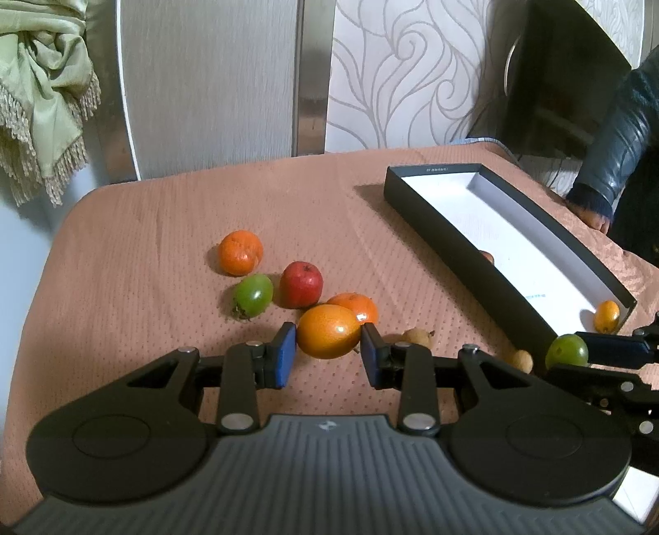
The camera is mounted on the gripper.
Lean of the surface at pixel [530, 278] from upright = 89°
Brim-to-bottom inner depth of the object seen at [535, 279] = 3.9 cm
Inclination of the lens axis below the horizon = 42°
